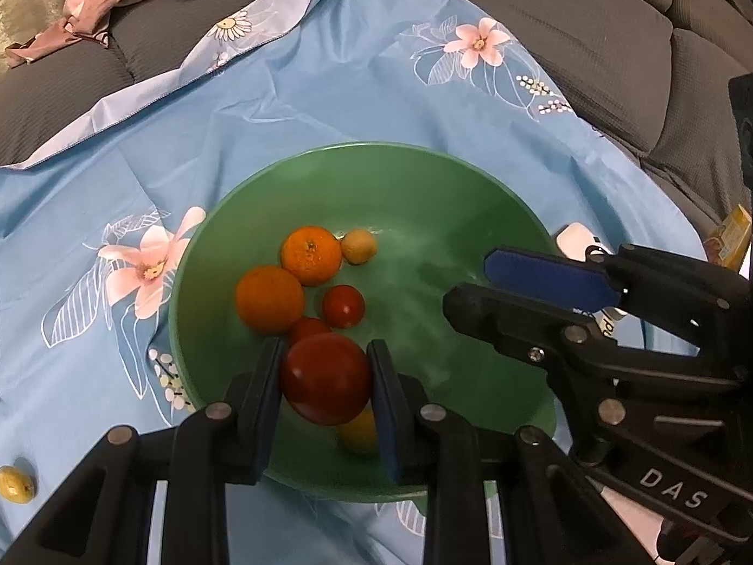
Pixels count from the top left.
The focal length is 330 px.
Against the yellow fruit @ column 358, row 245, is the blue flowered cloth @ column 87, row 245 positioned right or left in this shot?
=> left
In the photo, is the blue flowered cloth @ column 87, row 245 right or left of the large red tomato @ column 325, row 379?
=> left
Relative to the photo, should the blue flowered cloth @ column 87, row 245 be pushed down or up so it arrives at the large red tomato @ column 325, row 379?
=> down
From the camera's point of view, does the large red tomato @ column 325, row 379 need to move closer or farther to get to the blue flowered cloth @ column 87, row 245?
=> farther
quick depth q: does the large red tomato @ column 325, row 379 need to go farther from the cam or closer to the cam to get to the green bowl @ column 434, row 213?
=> farther
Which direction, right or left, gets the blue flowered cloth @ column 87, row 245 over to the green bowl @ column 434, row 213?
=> right
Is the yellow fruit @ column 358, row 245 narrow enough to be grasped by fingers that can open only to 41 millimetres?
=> Yep
